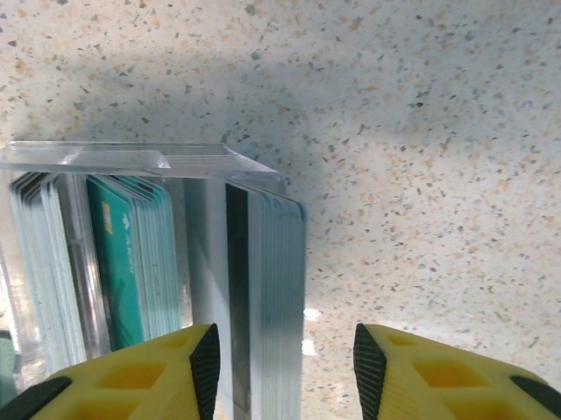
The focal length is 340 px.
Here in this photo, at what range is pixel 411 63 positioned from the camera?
0.147m

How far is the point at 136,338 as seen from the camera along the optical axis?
4.31 inches

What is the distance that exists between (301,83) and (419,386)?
0.123 meters

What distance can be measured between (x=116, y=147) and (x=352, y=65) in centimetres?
10.8

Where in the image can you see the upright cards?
[267,262]

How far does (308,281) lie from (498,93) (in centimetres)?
12.4

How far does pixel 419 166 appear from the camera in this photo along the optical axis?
16.0 centimetres

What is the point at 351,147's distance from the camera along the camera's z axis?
155 millimetres

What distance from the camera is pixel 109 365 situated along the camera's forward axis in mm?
69

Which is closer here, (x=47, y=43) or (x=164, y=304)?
(x=164, y=304)

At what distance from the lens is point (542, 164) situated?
16.3cm

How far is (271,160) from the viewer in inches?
6.10

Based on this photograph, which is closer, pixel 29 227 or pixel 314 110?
pixel 29 227

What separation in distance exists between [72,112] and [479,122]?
0.180 meters

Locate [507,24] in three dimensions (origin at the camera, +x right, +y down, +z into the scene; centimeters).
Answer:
(9.6, -8.0, 14.5)

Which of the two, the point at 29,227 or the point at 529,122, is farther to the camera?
the point at 529,122

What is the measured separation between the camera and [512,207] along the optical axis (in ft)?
0.553

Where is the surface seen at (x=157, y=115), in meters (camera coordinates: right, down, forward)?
(-0.053, -0.042, 0.147)
